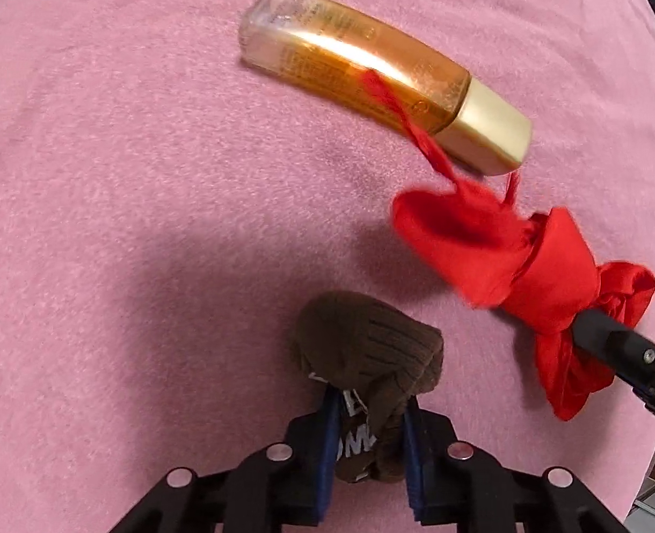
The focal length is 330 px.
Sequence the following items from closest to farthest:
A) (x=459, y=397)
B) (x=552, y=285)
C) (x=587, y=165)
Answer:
(x=552, y=285) → (x=459, y=397) → (x=587, y=165)

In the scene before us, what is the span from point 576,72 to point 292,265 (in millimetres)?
217

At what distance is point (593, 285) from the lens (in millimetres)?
93

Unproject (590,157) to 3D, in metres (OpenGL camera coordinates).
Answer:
(0.150, 0.071, -0.141)

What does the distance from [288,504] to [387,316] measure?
0.06 m

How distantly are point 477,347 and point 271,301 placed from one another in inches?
3.28

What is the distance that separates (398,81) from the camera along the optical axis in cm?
9.1

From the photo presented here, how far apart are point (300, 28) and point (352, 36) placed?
1.6cm

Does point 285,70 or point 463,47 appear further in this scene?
point 463,47

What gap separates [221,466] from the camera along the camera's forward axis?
100 millimetres

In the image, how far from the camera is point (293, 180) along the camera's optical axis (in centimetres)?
10.7

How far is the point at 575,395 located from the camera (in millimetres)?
109

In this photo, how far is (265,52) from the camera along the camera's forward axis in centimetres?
9.6

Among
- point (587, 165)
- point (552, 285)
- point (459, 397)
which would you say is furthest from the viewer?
point (587, 165)

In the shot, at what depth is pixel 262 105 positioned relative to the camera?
0.10 meters

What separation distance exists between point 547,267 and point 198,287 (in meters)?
0.11

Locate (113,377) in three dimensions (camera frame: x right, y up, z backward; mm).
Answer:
(-76, -35, -92)

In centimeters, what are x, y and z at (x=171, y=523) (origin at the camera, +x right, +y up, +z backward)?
(-3.5, -5.1, -4.7)

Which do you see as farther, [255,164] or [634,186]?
[634,186]

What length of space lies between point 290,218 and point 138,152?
0.06 metres

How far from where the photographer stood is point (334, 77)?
0.10m

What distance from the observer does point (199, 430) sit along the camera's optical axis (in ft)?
0.32

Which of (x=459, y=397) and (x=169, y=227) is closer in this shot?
(x=169, y=227)
